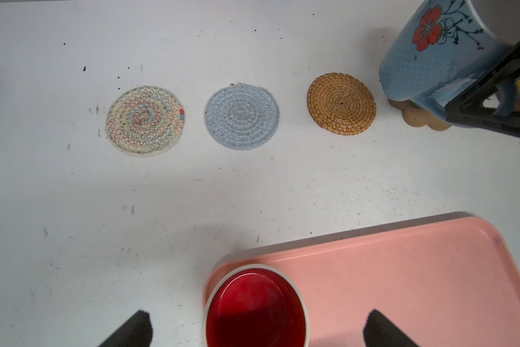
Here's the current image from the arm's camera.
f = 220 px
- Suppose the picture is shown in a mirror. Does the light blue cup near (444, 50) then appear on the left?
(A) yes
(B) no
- (A)
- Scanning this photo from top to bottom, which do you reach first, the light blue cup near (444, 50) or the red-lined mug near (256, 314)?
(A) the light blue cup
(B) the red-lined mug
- (A)
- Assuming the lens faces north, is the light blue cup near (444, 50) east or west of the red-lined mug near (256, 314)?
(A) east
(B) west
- (A)
